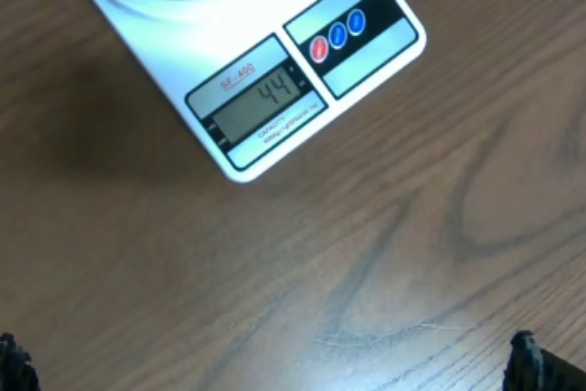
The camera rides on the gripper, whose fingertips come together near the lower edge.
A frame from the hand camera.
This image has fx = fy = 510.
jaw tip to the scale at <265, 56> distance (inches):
9.2
